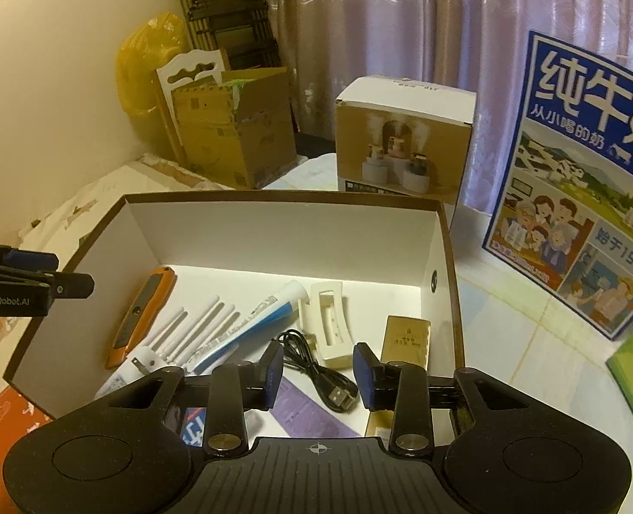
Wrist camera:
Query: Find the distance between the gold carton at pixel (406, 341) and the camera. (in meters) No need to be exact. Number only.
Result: 0.23
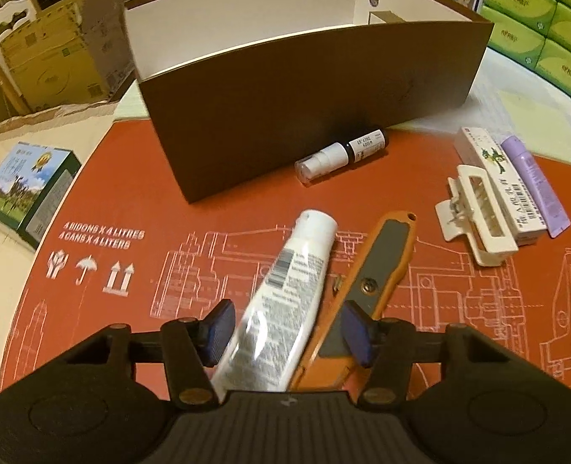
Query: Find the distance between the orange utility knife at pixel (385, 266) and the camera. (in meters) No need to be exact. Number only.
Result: 0.19
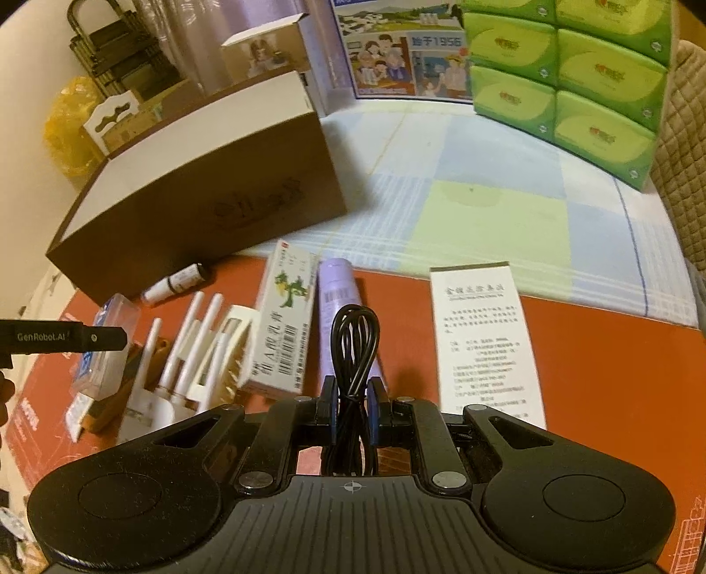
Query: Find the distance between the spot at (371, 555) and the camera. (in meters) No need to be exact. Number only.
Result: 0.04
